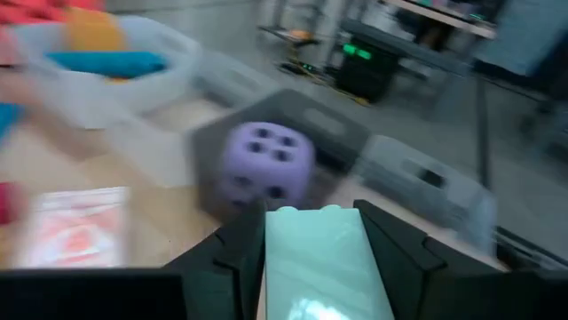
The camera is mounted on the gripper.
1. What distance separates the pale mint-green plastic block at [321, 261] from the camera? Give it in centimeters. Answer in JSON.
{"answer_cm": 8.2}
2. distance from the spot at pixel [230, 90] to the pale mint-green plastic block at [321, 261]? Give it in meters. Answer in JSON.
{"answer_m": 0.399}
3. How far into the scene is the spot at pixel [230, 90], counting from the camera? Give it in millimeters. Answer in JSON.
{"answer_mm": 444}
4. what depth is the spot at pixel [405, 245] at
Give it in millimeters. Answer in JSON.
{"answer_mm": 69}
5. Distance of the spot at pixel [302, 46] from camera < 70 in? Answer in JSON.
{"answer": false}
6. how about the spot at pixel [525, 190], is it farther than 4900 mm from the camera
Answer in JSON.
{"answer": false}
